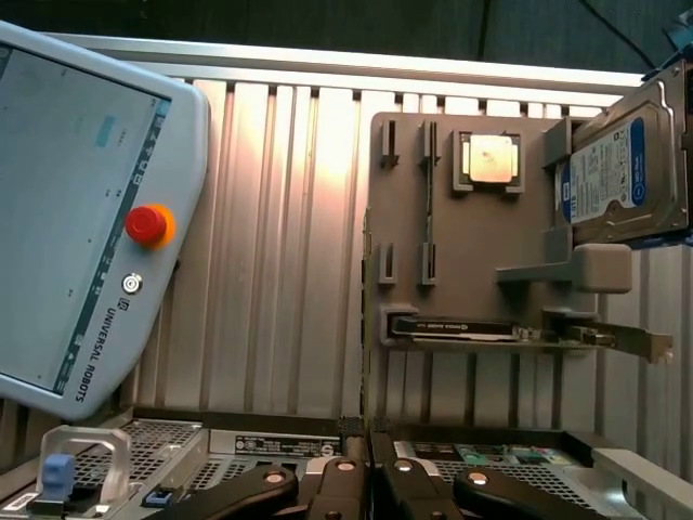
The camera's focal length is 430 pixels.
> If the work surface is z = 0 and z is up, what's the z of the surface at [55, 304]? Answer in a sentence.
Its height is 27 millimetres.
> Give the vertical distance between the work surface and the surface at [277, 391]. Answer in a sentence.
It's 0 millimetres up.
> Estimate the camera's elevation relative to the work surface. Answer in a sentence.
The camera is at 388 millimetres.
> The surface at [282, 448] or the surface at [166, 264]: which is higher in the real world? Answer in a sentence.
It's the surface at [166, 264].
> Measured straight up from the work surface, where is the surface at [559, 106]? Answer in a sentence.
Its height is 0 millimetres.
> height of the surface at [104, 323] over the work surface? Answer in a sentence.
It's 33 millimetres up.
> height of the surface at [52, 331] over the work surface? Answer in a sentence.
It's 27 millimetres up.
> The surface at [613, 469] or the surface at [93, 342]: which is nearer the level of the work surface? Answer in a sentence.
It's the surface at [93, 342].
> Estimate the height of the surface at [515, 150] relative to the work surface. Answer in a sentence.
Its height is 22 millimetres.
